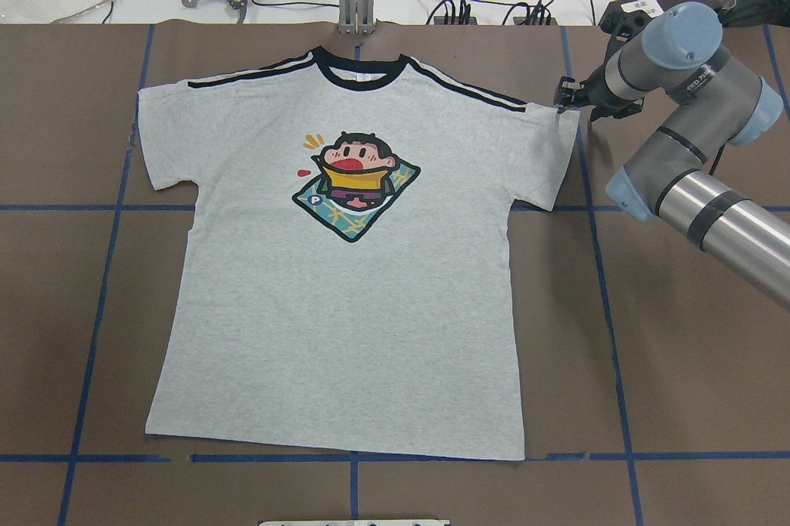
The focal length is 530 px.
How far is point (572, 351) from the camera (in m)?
0.82
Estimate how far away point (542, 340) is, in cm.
82.2
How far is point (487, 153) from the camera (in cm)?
93.7
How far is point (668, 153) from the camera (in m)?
0.68
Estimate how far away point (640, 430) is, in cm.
77.7
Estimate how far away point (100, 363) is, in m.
0.80
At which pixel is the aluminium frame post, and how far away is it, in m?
(356, 16), 0.990 m
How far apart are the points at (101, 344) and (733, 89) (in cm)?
93.4
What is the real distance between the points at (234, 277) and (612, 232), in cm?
63.3
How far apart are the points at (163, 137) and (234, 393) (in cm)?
47.2
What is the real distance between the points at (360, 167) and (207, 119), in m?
0.29
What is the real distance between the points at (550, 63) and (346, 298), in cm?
61.5
